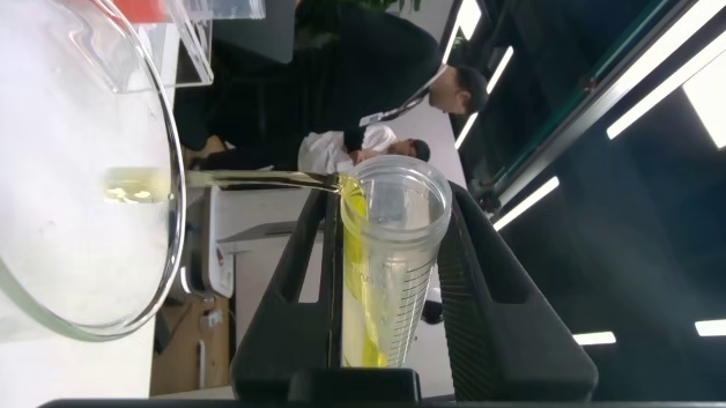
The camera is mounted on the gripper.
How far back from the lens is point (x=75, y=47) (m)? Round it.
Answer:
0.25 metres
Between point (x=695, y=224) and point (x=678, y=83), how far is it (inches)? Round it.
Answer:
44 inches
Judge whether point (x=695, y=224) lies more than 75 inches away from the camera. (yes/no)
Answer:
yes
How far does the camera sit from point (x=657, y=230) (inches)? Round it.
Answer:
125 inches
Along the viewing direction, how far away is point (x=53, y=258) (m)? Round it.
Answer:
0.21 metres
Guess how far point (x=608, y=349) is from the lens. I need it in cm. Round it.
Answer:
356 centimetres
